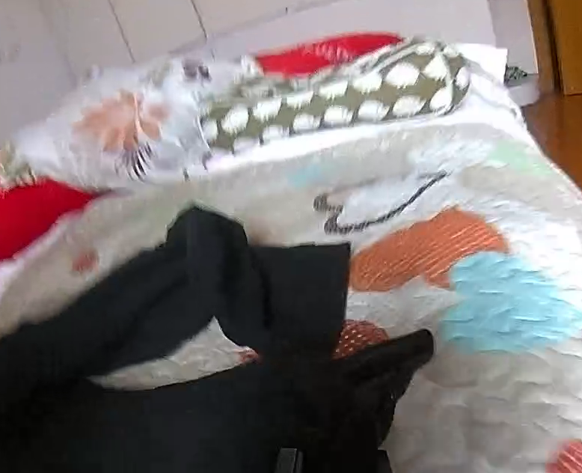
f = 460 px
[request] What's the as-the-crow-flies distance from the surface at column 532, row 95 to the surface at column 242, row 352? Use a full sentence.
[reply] The vector from the surface at column 532, row 95 to the surface at column 242, row 352 has a length of 244.0 centimetres.
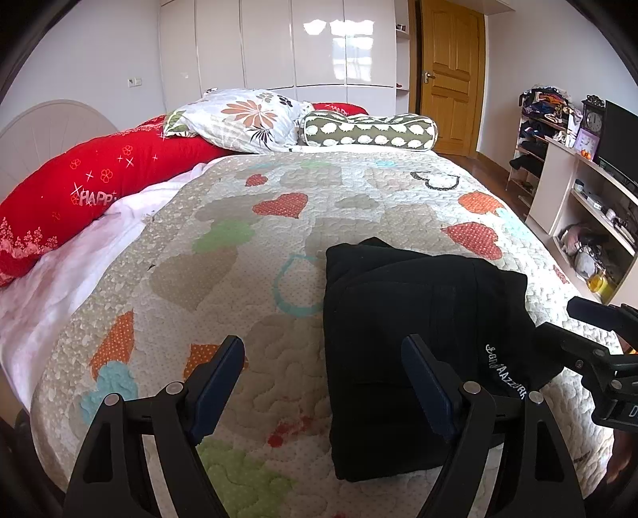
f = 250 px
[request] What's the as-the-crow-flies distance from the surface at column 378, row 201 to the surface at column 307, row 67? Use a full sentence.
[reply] The vector from the surface at column 378, row 201 to the surface at column 307, row 67 has a length of 198.8 centimetres.
